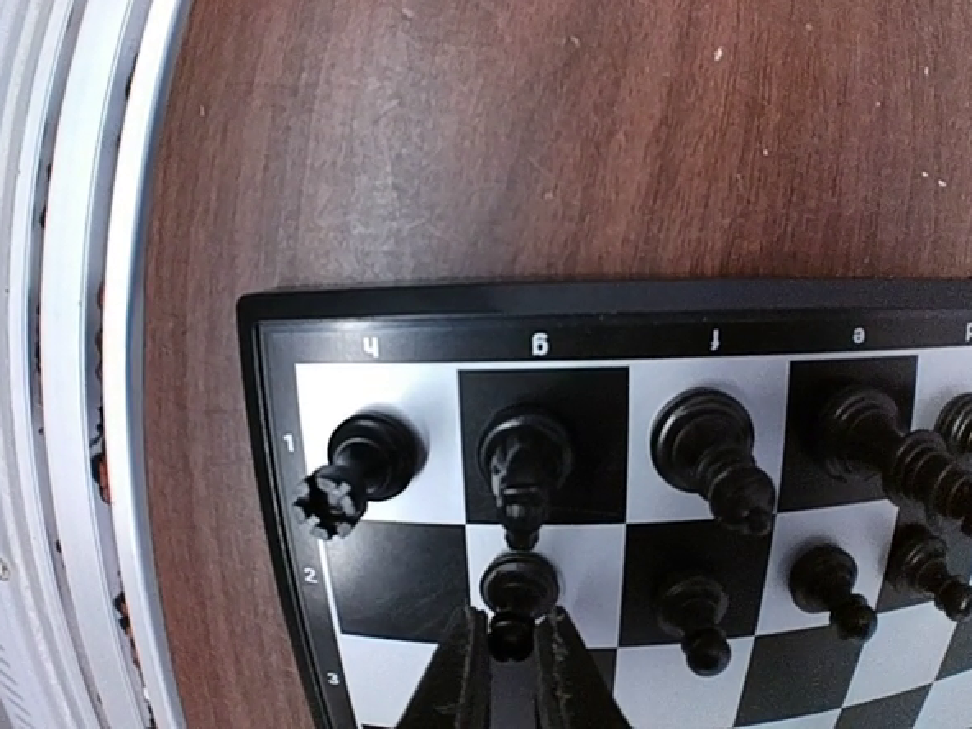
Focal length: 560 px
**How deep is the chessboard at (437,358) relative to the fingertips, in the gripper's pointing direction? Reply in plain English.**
Depth-wise, along the approach, the chessboard lies in front of the fingers by 29 mm.

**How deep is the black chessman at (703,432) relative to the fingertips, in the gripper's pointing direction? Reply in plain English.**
Depth-wise, along the approach, the black chessman at (703,432) lies in front of the fingers by 12 mm.

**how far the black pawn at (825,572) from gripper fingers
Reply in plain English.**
Measured at the fingertips, my distance to the black pawn at (825,572) is 64 mm.

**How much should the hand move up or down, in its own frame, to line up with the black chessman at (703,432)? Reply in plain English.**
The TCP, moving up or down in the tool frame to center on the black chessman at (703,432), needs to go 35 mm up.

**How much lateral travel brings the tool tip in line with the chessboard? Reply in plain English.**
Relative to the jaws, the side-to-side position of the chessboard is 14 mm left.

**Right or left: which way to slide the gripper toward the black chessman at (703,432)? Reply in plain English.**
The black chessman at (703,432) is positioned to the gripper's right.

